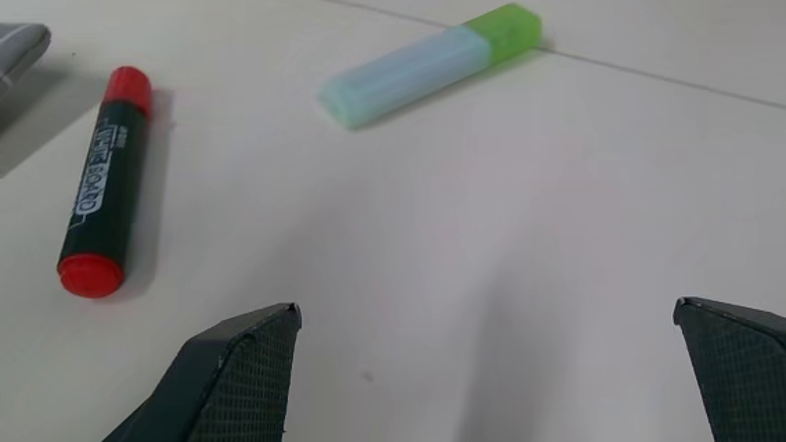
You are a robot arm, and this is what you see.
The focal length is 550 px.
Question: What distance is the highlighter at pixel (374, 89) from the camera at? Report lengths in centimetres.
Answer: 22.4 centimetres

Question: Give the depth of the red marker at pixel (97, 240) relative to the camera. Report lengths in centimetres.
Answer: 16.8 centimetres

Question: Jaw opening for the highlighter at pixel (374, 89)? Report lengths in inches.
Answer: 0.9 inches

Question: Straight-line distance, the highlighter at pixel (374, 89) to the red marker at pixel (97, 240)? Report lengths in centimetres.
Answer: 11.8 centimetres

